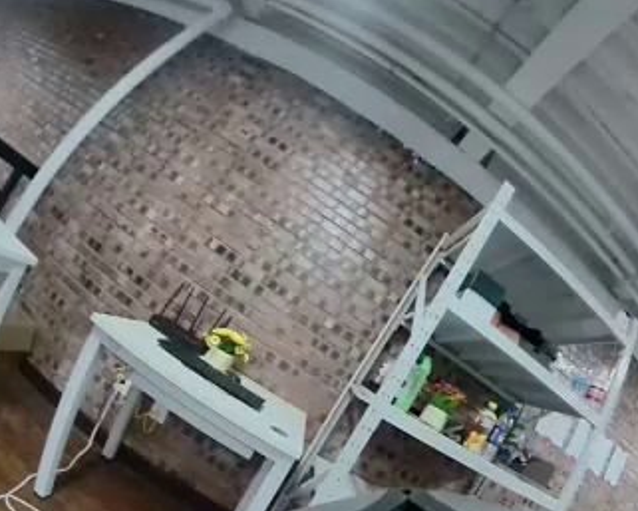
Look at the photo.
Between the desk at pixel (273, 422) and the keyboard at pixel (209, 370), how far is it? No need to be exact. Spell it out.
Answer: twenty-nine centimetres
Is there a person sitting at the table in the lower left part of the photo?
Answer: No, nobody is sitting at that table.
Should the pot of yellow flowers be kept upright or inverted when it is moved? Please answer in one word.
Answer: Upright
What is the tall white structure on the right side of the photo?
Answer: It is a shelving unit with various items on it.
